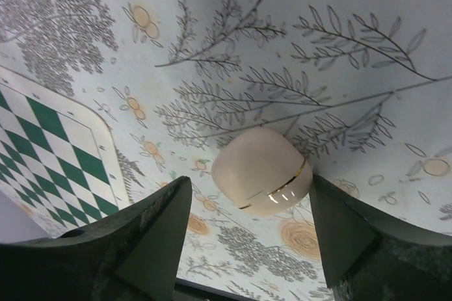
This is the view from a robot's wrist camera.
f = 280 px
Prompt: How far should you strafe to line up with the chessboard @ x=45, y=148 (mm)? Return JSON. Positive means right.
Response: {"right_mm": -215}

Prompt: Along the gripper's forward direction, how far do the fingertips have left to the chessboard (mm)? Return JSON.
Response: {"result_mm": 104}

